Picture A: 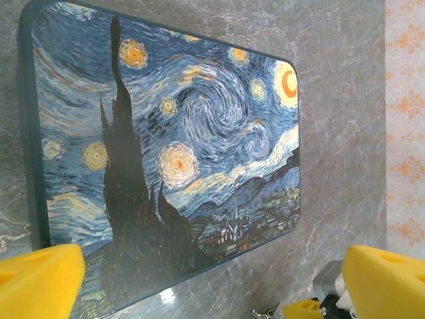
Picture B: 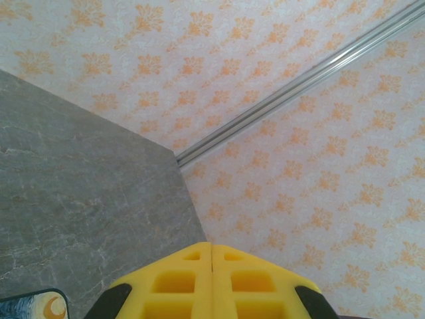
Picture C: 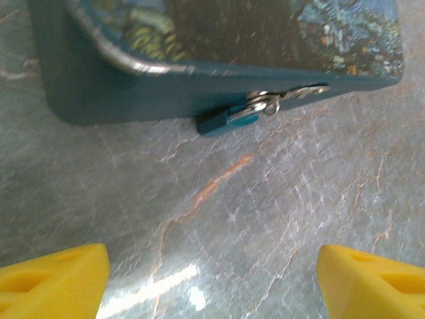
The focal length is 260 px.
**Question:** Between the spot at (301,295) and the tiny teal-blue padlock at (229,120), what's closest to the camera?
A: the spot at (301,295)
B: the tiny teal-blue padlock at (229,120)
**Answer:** B: the tiny teal-blue padlock at (229,120)

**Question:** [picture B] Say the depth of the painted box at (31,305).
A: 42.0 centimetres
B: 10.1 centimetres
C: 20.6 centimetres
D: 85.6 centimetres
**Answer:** C: 20.6 centimetres

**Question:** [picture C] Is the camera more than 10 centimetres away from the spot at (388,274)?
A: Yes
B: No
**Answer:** B: No

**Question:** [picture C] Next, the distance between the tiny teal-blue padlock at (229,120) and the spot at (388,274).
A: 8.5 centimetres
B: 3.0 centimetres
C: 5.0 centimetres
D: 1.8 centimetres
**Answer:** A: 8.5 centimetres

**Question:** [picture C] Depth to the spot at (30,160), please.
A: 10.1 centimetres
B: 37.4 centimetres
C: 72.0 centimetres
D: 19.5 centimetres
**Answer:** A: 10.1 centimetres

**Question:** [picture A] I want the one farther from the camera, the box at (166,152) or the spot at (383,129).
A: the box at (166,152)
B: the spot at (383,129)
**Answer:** B: the spot at (383,129)

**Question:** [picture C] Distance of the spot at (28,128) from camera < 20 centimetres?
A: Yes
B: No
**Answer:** A: Yes

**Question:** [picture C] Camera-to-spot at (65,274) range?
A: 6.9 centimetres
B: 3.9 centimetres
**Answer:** A: 6.9 centimetres

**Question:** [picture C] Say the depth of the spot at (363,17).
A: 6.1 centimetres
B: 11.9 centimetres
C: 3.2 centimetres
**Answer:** B: 11.9 centimetres

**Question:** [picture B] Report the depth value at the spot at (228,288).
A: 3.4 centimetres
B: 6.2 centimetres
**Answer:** B: 6.2 centimetres

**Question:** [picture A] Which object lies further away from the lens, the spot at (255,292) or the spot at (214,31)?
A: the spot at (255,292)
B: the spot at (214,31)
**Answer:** A: the spot at (255,292)

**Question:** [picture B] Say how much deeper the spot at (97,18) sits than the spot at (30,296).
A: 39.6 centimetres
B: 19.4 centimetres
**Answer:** B: 19.4 centimetres

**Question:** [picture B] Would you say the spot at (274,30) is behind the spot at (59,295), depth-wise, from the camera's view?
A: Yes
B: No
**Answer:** A: Yes

